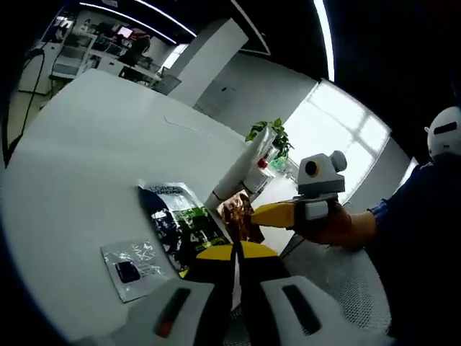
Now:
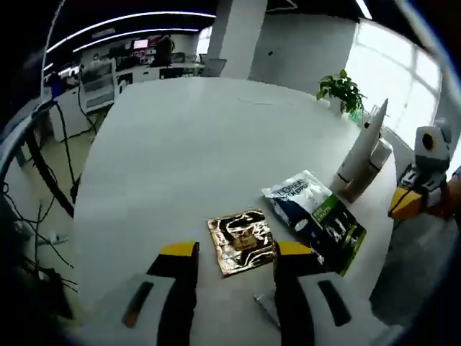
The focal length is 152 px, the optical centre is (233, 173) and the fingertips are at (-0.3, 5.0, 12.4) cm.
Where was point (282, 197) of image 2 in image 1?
[151, 191]
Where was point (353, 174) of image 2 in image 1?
[225, 192]
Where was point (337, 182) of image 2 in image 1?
[212, 199]
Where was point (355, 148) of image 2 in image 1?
[231, 169]
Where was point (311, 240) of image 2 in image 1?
[163, 229]
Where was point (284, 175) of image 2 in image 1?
[164, 180]
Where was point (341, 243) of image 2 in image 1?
[196, 244]
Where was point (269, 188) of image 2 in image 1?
[145, 182]
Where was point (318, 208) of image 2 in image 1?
[182, 211]
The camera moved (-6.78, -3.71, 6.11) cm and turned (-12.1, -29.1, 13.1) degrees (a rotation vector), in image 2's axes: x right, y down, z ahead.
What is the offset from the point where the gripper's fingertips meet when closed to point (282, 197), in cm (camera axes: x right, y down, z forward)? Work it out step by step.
Same point in image 1: (151, 191)
Lens distortion: too large to triangulate
Estimated depth ≈ 18.9 cm
Right of the camera ≈ 6.5 cm
Down from the camera ≈ 3.1 cm
Offset = (right, down, depth) − fingertips = (6.5, 3.1, 18.9) − (-0.3, 5.0, 12.4) = (6.8, -1.9, 6.5) cm
If I closed now, would that point be between the fingertips? no
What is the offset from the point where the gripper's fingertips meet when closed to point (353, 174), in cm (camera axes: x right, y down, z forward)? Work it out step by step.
Same point in image 1: (225, 192)
Lens distortion: too large to triangulate
Estimated depth ≈ 18.5 cm
Right of the camera ≈ 19.0 cm
Down from the camera ≈ 0.1 cm
Offset = (right, down, depth) − fingertips = (19.0, 0.1, 18.5) − (-0.3, 5.0, 12.4) = (19.3, -4.9, 6.1) cm
If I closed now, would that point be between the fingertips? no
